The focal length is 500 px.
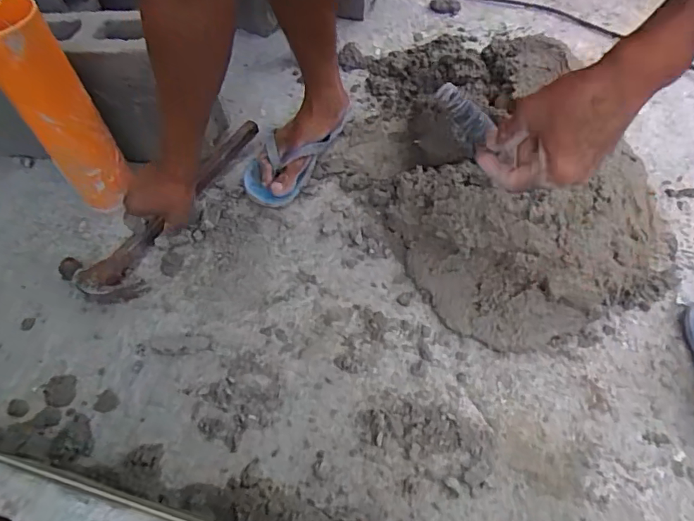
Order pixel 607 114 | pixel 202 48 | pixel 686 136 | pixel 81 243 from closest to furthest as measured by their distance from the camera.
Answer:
pixel 607 114, pixel 202 48, pixel 81 243, pixel 686 136

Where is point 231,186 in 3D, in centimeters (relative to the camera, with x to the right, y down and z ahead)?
(-17.5, -11.2, 74.3)

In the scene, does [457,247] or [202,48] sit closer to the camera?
[202,48]

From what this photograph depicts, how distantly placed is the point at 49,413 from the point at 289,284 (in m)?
0.318

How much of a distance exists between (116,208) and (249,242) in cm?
19.8

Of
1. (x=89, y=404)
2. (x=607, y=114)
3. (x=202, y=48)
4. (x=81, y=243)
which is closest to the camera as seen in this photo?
(x=607, y=114)

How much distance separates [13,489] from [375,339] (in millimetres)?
388

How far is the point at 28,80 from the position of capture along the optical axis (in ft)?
1.771

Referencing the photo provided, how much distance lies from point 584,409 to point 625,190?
0.285 metres

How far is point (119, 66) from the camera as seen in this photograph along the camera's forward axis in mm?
683

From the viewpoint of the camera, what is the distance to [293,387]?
584mm

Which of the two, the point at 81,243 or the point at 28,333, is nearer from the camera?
the point at 28,333

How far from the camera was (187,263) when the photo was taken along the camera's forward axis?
0.676m

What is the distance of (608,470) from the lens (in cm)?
51.5

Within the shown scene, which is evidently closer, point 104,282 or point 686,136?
point 104,282

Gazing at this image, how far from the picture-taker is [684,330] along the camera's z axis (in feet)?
1.934

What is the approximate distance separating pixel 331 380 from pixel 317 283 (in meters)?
0.135

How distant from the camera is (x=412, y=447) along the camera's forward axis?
1.766 ft

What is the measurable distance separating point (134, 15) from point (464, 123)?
0.491 metres

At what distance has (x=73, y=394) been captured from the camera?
1.919 ft

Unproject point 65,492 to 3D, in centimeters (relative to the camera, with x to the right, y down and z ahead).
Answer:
(-18.5, 15.2, 32.5)

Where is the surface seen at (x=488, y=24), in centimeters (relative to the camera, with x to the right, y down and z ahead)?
(27.9, -46.7, 98.2)

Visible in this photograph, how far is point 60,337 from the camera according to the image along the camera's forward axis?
0.627 meters
